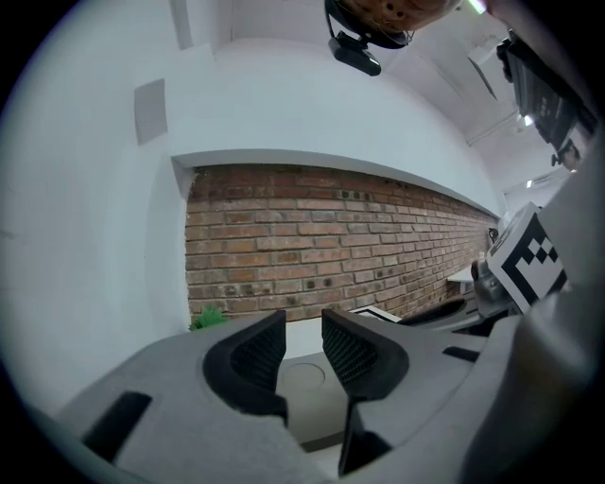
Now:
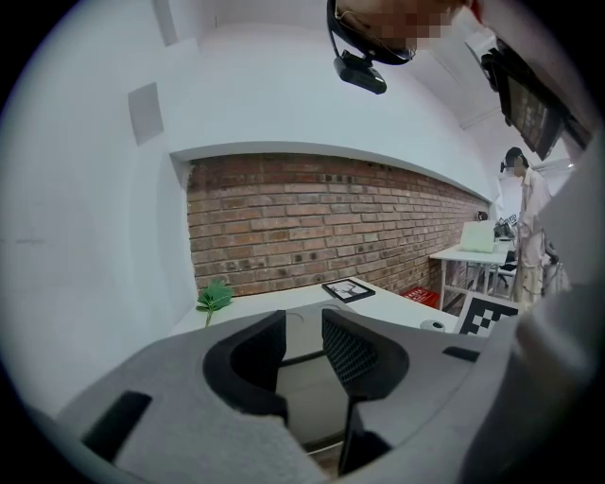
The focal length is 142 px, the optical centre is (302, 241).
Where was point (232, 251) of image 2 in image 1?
[233, 273]
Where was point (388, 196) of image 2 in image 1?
[407, 215]
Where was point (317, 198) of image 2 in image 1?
[332, 217]
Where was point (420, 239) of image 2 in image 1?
[438, 261]
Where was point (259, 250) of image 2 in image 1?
[265, 273]
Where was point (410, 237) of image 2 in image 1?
[429, 259]
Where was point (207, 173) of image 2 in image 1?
[211, 182]
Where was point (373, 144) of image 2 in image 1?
[392, 158]
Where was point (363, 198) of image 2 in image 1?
[381, 218]
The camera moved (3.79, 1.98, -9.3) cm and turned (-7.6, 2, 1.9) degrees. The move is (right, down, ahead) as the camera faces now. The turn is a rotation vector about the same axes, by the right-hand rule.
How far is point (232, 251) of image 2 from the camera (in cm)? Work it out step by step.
Same point in image 1: (233, 273)
Lens distortion: small
With the camera's turn undone = (233, 273) rotated by (7.6, -2, -1.9) degrees = (229, 256)
Shift in y = 256 - 251 = 5 px, too small to triangulate
Depth by eye ≈ 61.4 cm
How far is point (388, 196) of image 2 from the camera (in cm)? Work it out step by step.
Same point in image 1: (407, 215)
Lens distortion: too large to triangulate
Depth by eye ≈ 86.0 cm
